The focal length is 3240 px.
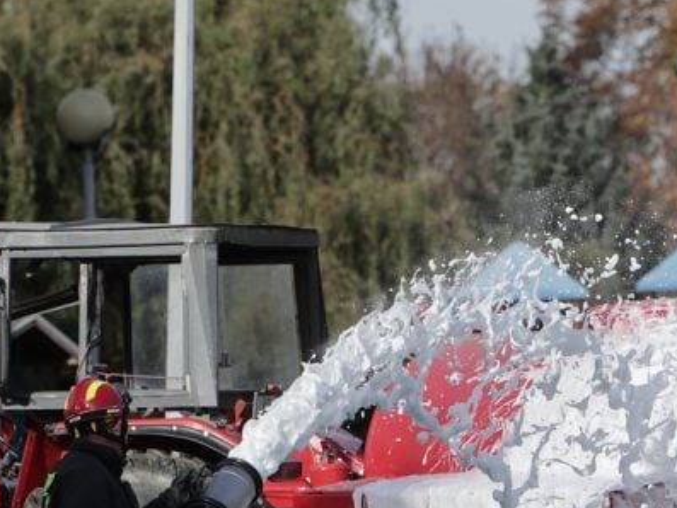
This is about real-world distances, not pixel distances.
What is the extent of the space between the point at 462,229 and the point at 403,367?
27348 millimetres

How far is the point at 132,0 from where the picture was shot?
37.2 meters

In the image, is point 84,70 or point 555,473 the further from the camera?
point 84,70

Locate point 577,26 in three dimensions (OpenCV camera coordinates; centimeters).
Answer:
(421, -401, 5707)

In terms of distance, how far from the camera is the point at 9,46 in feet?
116

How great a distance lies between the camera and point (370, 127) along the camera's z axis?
38266 millimetres

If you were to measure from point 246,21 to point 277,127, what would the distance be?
127cm

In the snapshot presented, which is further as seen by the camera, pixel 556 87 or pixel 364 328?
pixel 556 87

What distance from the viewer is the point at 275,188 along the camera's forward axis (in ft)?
123

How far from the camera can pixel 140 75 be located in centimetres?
3678

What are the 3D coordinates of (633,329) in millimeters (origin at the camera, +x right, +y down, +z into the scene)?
(1232, 316, 13476)

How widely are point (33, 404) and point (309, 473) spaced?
1.57m

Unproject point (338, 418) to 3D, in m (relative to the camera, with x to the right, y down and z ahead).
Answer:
(0.00, 0.70, 13.73)

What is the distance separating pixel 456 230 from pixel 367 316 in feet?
87.7

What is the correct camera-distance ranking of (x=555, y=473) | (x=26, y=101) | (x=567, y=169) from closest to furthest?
(x=555, y=473) → (x=26, y=101) → (x=567, y=169)

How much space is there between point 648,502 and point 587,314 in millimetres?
1122

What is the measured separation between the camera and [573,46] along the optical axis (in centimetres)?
6216

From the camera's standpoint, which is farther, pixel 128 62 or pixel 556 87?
pixel 556 87

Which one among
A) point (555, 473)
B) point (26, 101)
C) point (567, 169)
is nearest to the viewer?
point (555, 473)

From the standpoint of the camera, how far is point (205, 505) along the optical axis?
1178cm

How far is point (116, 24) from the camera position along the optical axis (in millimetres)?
36967

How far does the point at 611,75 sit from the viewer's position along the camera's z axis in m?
60.6

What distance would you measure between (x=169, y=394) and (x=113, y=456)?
3545 mm
